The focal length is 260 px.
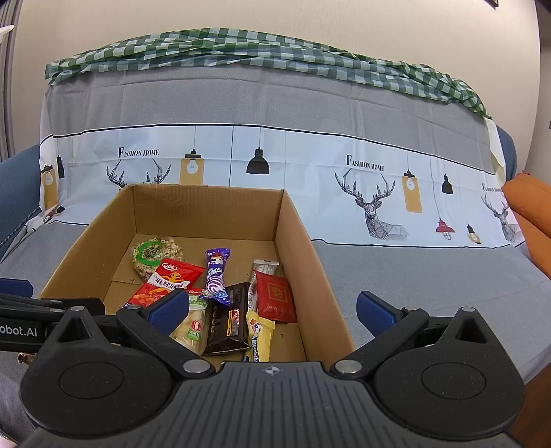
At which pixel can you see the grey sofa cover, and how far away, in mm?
(413, 275), 470 mm

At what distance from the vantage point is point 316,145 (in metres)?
0.64

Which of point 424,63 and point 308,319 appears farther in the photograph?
point 424,63

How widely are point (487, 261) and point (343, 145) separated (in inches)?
20.87

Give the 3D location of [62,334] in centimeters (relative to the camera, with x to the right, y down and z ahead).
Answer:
(-7.2, 3.5, 6.0)

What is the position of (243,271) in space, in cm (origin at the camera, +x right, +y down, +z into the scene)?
(-4.6, 6.2, 39.6)

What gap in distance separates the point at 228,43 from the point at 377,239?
646mm

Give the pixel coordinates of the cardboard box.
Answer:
(310,248)

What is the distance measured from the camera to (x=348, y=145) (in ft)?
2.13

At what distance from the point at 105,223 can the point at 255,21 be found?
76.1cm

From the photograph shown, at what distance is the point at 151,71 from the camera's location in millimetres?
526

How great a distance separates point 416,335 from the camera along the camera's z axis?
0.237 feet

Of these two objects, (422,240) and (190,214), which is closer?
(190,214)

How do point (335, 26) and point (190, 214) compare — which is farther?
point (335, 26)

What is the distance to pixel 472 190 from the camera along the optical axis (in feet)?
2.33

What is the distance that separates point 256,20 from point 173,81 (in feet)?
1.20

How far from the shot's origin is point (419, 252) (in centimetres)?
54.8

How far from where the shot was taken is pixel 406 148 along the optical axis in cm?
67.7

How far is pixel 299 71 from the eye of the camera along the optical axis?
59.4 cm
